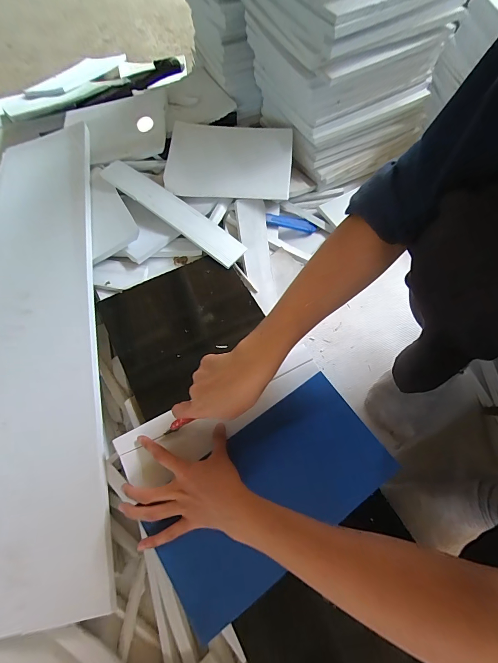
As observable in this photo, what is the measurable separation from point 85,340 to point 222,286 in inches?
9.25

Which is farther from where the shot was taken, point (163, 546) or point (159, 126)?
point (159, 126)

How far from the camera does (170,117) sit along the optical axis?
633 mm

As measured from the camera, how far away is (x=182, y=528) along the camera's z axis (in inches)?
13.86

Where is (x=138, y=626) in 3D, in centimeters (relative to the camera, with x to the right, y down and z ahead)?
(-13.5, 36.1, 39.2)

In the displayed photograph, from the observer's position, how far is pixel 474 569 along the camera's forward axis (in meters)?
0.204

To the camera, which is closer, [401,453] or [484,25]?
[401,453]

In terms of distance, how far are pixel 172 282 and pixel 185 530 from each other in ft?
1.132

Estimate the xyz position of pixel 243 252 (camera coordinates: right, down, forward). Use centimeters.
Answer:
(-0.9, -13.4, 54.3)

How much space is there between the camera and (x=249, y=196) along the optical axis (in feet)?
1.848

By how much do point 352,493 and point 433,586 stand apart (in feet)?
0.609

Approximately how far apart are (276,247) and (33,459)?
1.657 feet

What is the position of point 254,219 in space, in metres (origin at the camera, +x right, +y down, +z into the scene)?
(0.009, -0.199, 0.570)

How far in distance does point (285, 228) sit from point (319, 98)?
214 millimetres

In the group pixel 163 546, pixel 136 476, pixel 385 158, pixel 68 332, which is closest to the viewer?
pixel 163 546

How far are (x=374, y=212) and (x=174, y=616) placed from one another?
500 mm

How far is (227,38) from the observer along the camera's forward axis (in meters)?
0.645

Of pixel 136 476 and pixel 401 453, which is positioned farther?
pixel 401 453

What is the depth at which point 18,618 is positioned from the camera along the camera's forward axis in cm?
36.8

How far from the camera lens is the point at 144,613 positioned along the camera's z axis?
0.400 metres

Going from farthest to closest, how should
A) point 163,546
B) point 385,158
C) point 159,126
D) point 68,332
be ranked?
point 385,158 → point 159,126 → point 68,332 → point 163,546

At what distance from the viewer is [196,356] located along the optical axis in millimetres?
473

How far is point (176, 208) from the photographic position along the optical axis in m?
0.555
